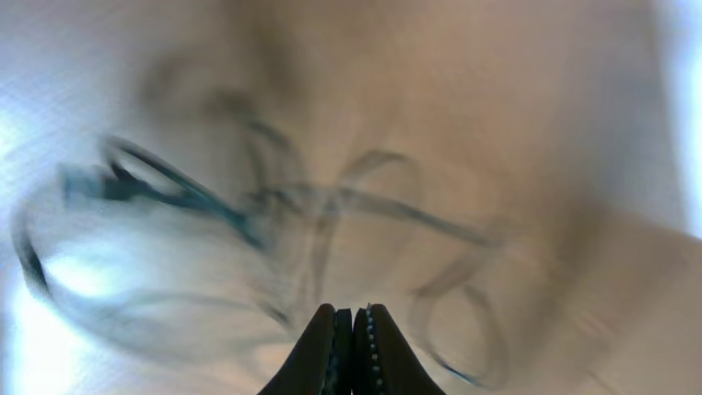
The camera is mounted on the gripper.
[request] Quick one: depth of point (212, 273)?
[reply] 0.261 m
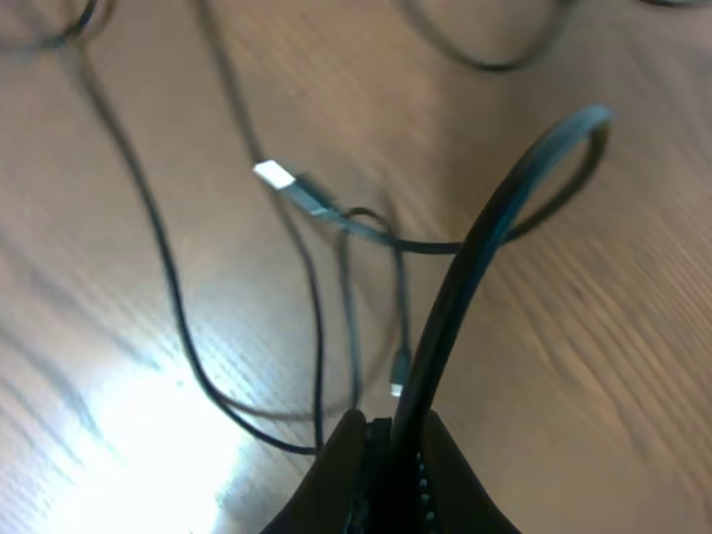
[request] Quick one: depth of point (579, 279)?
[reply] 0.349 m
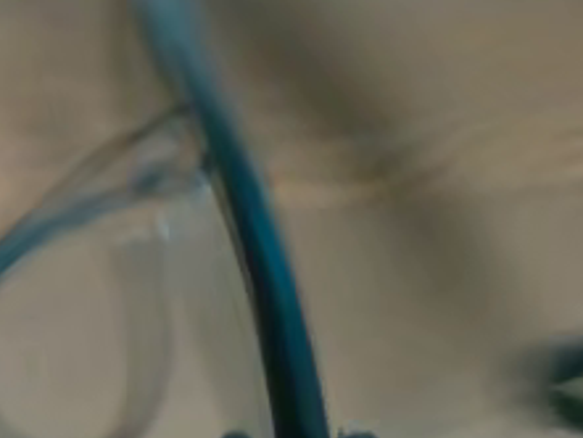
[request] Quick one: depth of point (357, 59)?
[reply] 0.623 m
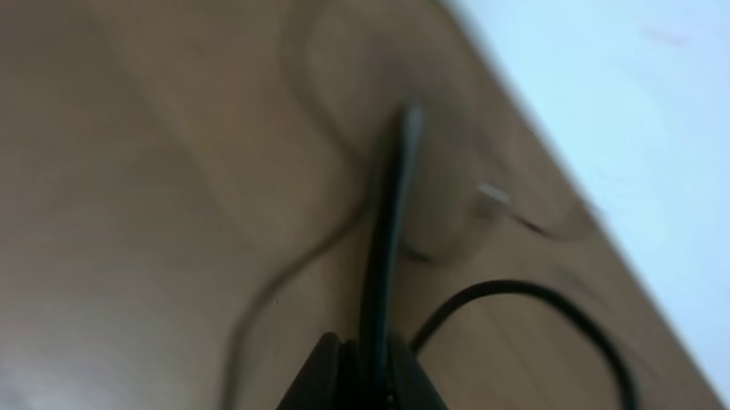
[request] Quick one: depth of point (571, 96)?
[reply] 0.480 m
